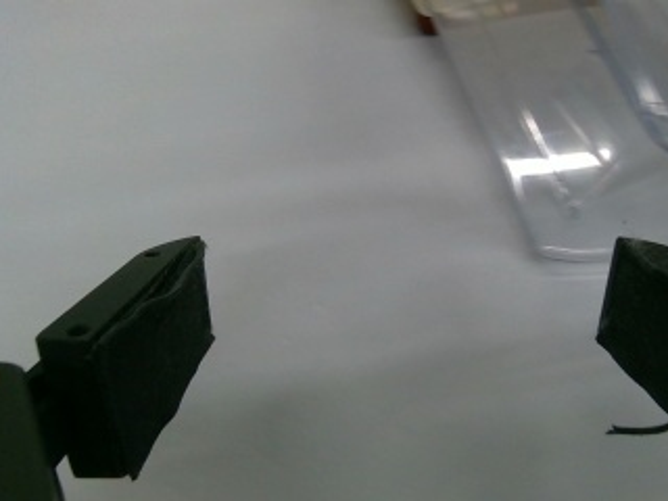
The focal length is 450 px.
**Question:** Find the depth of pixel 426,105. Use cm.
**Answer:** 18.1 cm

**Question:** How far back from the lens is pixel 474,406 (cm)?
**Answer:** 12.0 cm

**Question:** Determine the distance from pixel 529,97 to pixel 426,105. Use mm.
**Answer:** 43 mm

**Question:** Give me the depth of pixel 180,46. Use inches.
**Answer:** 8.1 in

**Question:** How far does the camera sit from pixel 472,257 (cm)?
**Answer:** 14.4 cm

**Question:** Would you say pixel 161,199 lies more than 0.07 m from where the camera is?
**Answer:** yep

